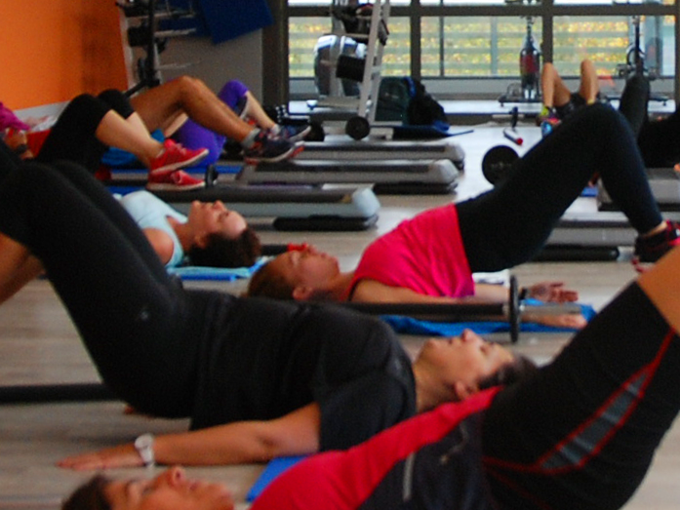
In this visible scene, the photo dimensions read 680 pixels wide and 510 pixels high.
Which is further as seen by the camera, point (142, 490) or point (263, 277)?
point (263, 277)

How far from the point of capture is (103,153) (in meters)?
6.62

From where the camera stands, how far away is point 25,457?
326cm

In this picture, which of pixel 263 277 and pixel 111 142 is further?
pixel 111 142

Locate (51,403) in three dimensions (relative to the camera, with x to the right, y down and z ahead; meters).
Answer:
(-0.68, 0.35, 3.69)

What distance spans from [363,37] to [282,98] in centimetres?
154

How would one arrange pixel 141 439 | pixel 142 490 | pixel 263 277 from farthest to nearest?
pixel 263 277, pixel 141 439, pixel 142 490

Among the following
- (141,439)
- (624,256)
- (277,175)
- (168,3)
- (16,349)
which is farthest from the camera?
(168,3)

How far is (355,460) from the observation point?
7.20 feet

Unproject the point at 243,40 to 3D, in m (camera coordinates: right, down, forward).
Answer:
(-0.80, -1.78, 12.85)

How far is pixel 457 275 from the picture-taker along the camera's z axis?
4.05 metres

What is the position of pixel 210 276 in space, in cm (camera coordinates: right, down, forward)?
(-43, 7, 516)

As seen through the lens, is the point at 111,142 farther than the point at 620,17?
No

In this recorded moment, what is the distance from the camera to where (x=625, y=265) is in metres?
5.77

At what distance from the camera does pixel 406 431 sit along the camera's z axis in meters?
2.19

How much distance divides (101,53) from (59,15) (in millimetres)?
1170

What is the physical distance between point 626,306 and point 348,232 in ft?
15.2

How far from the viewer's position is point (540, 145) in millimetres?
4096

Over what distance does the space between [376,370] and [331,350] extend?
3.9 inches

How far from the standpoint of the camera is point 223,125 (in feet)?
24.0

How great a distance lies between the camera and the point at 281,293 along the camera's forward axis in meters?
3.61

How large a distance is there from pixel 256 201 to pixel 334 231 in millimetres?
363

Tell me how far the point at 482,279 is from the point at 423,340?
4.08 ft
